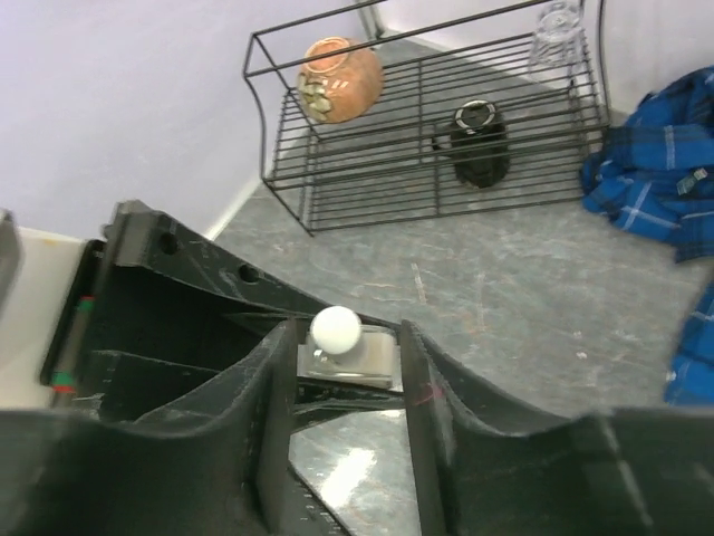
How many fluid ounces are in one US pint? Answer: 16 fluid ounces
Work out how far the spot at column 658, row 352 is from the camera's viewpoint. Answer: About 0.514 metres.
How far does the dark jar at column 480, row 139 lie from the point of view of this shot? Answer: About 0.579 metres.
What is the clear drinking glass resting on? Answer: The clear glass is on the black wire rack.
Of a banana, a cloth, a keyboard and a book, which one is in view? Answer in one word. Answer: Cloth
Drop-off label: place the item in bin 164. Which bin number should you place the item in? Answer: Bin 164
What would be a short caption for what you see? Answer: Gripper near a wire rack
